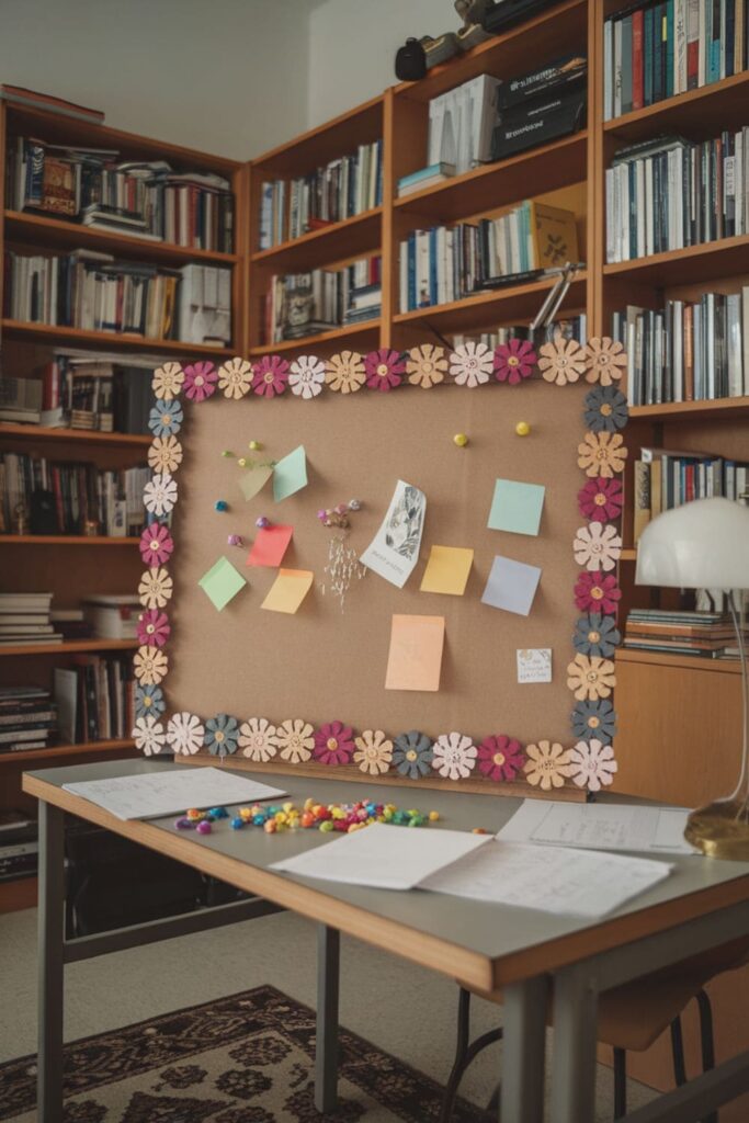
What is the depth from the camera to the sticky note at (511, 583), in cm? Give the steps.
Edges: (519, 561), (504, 611)
Physical size across the view ≈ 8.0 cm
Size in the image = √((519 - 504)² + (611 - 561)²) = 52 px
Focal length ≈ 990 px
Distance = focal length × physical size / size in the image = 990 × 8.0 / 52 = 152.3 cm
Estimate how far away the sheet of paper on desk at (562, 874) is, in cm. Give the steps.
Edges: (422, 888), (673, 867)
Physical size across the view ≈ 27.8 cm
Size in the image = √((673 - 422)² + (888 - 867)²) = 252 px
Distance = focal length × physical size / size in the image = 990 × 27.8 / 252 = 109.2 cm
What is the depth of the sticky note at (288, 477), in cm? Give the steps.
Edges: (302, 446), (276, 502)
Physical size across the view ≈ 10.7 cm
Size in the image = √((302 - 276)² + (502 - 446)²) = 62 px
Distance = focal length × physical size / size in the image = 990 × 10.7 / 62 = 170.9 cm
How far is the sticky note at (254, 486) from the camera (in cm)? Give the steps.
Edges: (243, 496), (271, 469)
Physical size across the view ≈ 6.7 cm
Size in the image = √((271 - 243)² + (496 - 469)²) = 39 px
Distance = focal length × physical size / size in the image = 990 × 6.7 / 39 = 170.1 cm
